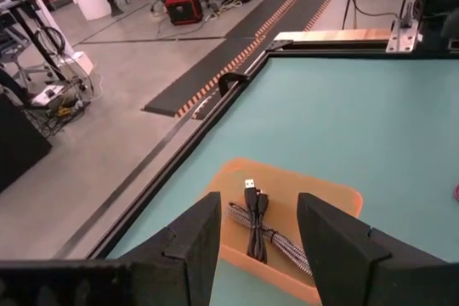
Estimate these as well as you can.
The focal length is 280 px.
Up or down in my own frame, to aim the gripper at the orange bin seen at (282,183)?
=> down
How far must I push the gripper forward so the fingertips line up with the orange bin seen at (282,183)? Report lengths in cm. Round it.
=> 27 centimetres
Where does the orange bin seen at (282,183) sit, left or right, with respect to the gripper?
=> right
